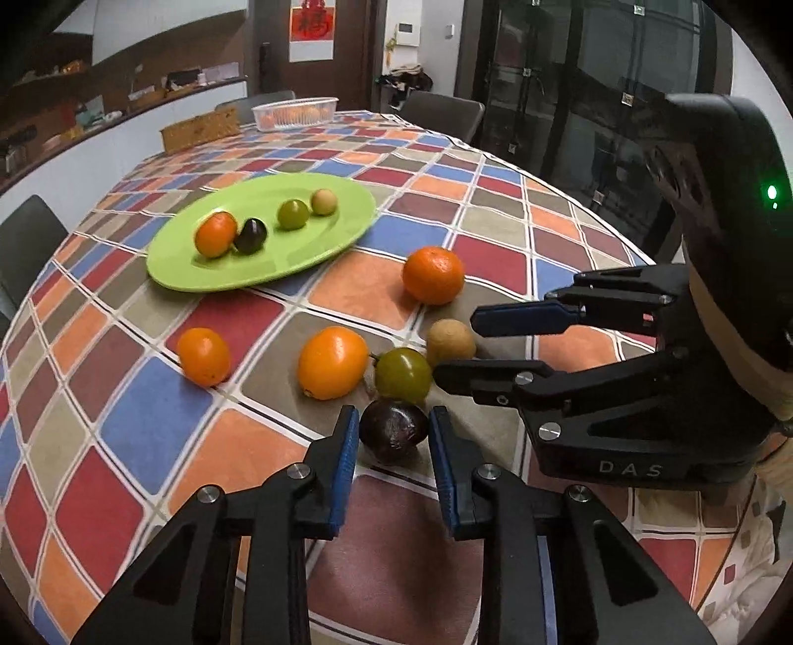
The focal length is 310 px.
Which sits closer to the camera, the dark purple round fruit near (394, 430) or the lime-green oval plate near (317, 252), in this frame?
the dark purple round fruit

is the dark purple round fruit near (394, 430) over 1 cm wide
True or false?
true

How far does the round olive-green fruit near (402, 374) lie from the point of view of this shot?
14 cm

